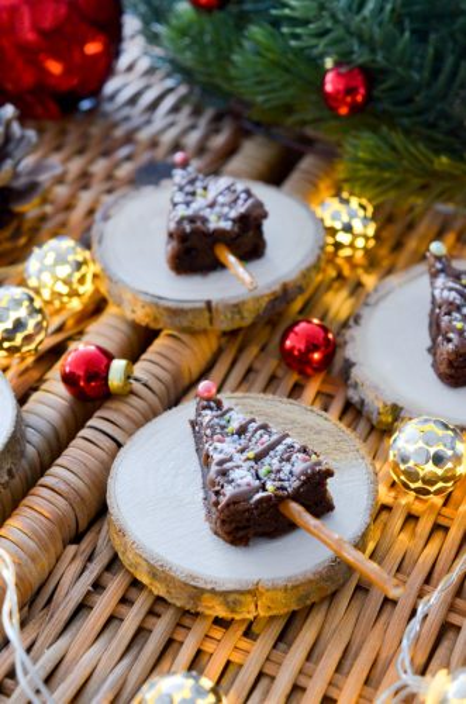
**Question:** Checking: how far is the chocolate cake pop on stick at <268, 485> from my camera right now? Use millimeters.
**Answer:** 580 mm

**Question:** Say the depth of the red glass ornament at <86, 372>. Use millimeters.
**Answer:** 651 mm

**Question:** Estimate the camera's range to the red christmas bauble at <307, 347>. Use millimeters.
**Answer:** 668 mm

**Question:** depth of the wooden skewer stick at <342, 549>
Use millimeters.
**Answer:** 566 mm

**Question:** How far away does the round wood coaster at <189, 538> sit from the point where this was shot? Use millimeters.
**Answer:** 592 mm

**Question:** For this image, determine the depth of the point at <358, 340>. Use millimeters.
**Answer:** 674 mm

